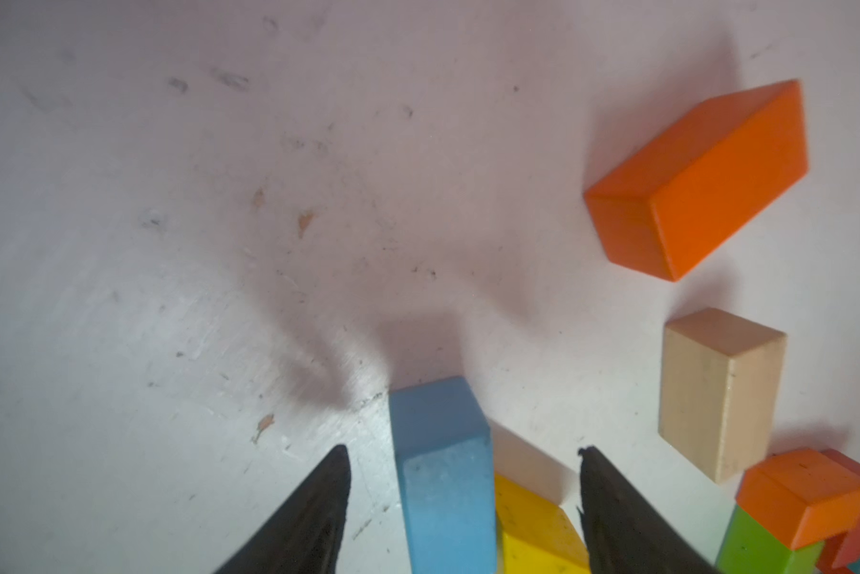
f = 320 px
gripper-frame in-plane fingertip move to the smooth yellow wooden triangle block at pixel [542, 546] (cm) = right 3 and down 4
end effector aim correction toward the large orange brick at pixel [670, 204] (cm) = right 6 and up 7
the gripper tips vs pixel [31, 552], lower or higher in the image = higher
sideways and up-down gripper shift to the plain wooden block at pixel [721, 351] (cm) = right 10 and up 1
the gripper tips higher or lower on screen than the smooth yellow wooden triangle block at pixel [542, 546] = higher
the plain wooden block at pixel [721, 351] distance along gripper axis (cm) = 4
